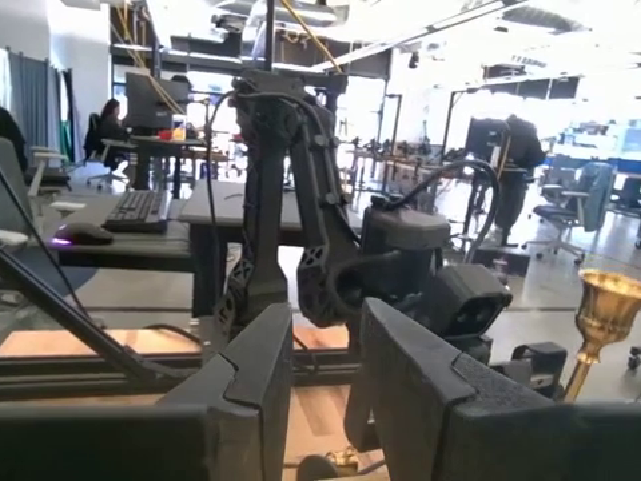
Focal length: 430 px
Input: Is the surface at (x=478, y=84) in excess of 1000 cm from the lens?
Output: nope
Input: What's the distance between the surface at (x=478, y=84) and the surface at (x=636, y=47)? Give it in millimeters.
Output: about 1660 mm
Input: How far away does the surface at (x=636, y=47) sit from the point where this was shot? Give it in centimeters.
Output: about 493.7 cm
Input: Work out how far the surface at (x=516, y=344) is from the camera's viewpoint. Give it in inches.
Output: about 107.2 in
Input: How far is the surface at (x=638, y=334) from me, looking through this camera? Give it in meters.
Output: about 3.063 m
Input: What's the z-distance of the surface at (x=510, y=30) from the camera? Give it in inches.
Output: about 194.9 in
